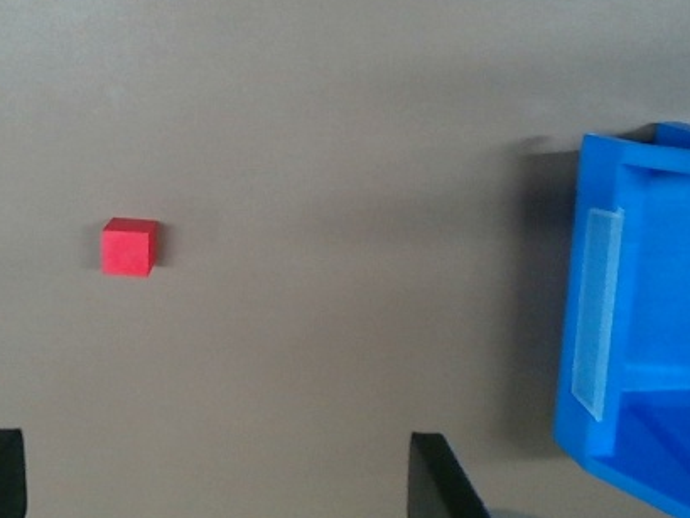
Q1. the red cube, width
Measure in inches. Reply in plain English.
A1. The red cube is roughly 1.6 inches across.

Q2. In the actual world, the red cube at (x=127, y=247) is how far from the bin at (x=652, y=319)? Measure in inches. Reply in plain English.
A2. The estimated distance from the bin to the red cube is 16.3 inches.

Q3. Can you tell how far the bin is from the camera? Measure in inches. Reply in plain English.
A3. The bin is at a depth of 20.3 inches.

